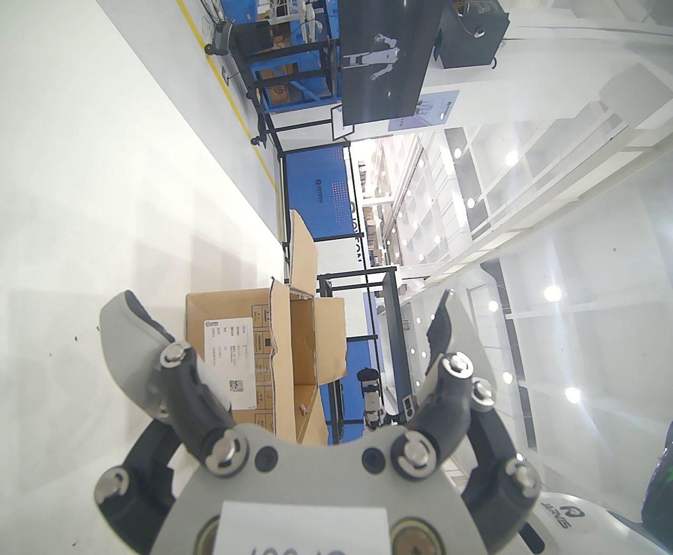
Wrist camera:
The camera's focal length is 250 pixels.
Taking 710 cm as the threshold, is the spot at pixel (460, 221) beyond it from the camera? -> no
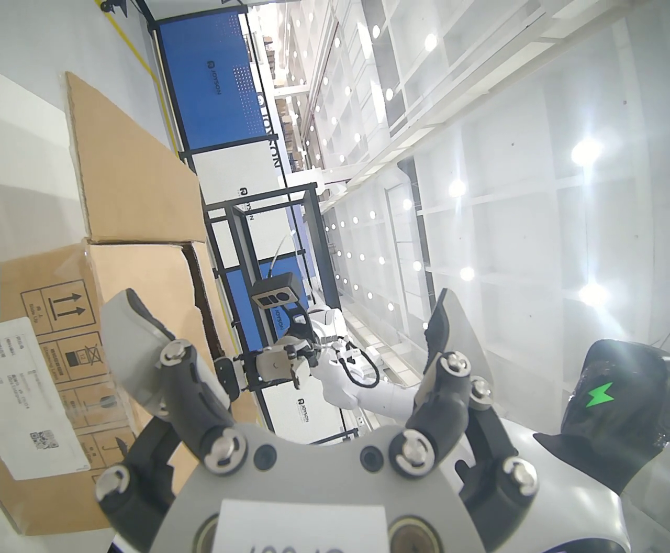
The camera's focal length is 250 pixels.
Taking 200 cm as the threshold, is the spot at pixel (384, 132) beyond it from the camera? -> yes
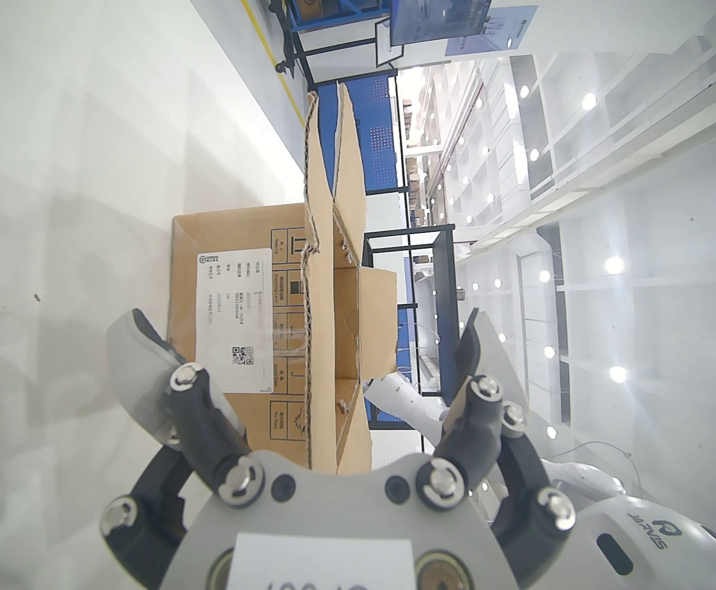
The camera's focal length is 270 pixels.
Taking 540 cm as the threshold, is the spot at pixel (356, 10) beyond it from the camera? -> no
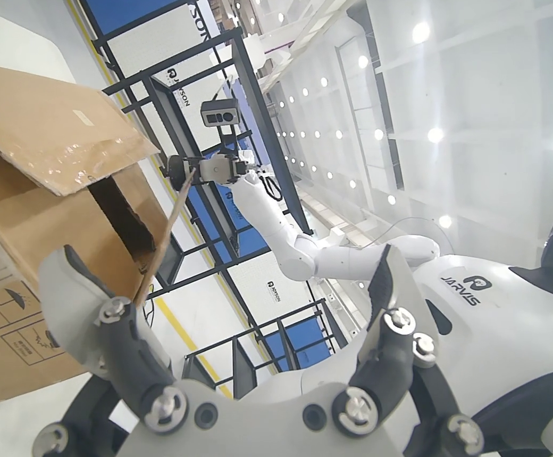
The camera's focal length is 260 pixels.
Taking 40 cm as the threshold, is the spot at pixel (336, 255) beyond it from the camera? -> yes
